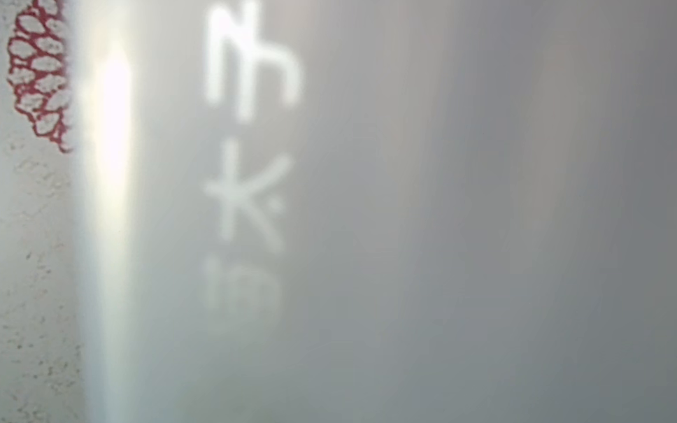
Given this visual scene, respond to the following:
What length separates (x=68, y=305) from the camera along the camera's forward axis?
1.580ft

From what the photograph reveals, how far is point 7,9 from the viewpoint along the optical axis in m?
0.429

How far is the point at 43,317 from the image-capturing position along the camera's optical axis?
47.8cm

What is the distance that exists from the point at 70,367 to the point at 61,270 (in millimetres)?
88

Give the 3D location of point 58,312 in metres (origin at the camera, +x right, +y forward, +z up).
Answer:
(-0.264, 0.480, -0.086)

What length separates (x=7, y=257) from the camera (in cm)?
46.3

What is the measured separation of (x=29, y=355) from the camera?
48.1cm

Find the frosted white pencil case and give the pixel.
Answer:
[503, 174]

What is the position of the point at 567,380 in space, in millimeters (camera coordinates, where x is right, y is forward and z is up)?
(53, 110, -36)

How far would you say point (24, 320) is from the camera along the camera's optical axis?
0.475 m

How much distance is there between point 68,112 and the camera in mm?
453

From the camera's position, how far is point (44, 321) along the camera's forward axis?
1.572 feet
